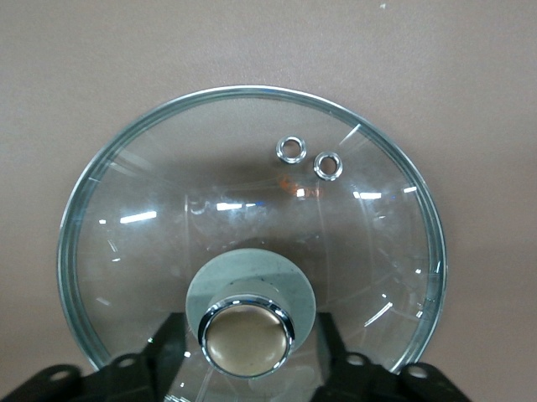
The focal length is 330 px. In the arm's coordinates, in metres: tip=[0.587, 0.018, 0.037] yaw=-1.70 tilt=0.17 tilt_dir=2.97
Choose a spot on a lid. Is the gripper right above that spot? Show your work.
Lid: at (252, 193)
Spot straight below the gripper: (250, 327)
Error right in the picture ≈ 0.000 m
Error up in the picture ≈ 0.059 m
Picture right, in the arm's axes = (cos(yaw), sin(yaw)) = (cos(-1.70), sin(-1.70)) = (-0.129, -0.992)
Picture up, in the arm's axes = (-sin(yaw), cos(yaw)) = (0.992, -0.129)
Move = error right × picture right + error up × picture up = 0.000 × (-0.129, -0.992) + 0.059 × (0.992, -0.129) = (0.059, -0.008) m
Goal = tip + move = (0.587, 0.018) + (0.059, -0.008) = (0.646, 0.010) m
Distance to move = √(0.059² + (-0.008)²) = 0.060 m
Lined up (within 0.02 m)? 0.060 ≥ 0.02, so no
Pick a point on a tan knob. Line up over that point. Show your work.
Tan knob: at (247, 339)
Spot straight below the gripper: (250, 327)
Error right in the picture ≈ 0.000 m
Error up in the picture ≈ 0.006 m (measured in the arm's xy plane; from this camera angle, the point appears below the landing spot)
Picture right, in the arm's axes = (cos(yaw), sin(yaw)) = (cos(-1.70), sin(-1.70)) = (-0.129, -0.992)
Picture up, in the arm's axes = (-sin(yaw), cos(yaw)) = (0.992, -0.129)
Move = error right × picture right + error up × picture up = 0.000 × (-0.129, -0.992) + 0.006 × (0.992, -0.129) = (0.006, -0.001) m
Goal = tip + move = (0.587, 0.018) + (0.006, -0.001) = (0.593, 0.017) m
Distance to move = √(0.006² + (-0.001)²) = 0.006 m
Lined up before the move (within 0.02 m)? 0.006 < 0.02, so yes
